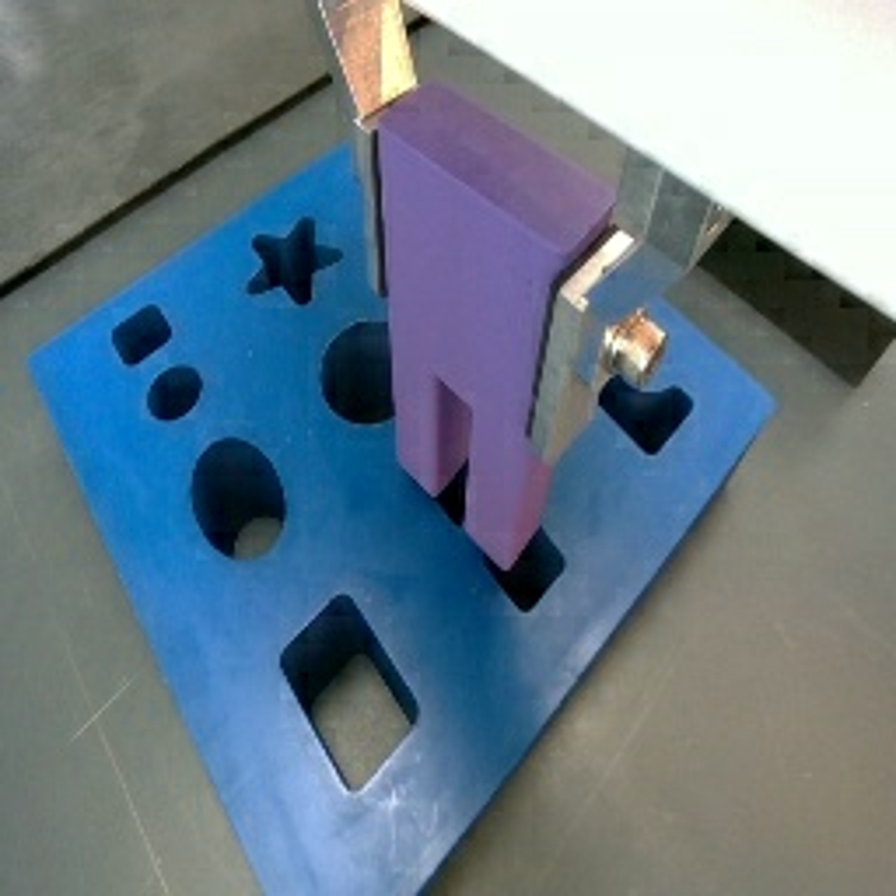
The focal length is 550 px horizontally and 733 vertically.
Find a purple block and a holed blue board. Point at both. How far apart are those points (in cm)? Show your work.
Purple block: pixel (484, 222), depth ≈ 12.2 cm
Holed blue board: pixel (484, 677), depth ≈ 18.1 cm
Difference across the image ≈ 9.4 cm
Depth difference = 18.1 - 12.2 = 5.9 cm
Total distance = sqrt(difference across the image^2 + depth difference^2) = sqrt(9.4^2 + 5.9^2) = 11.1 cm
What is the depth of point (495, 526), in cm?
18.0
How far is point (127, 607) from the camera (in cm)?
24.3
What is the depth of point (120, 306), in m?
0.250
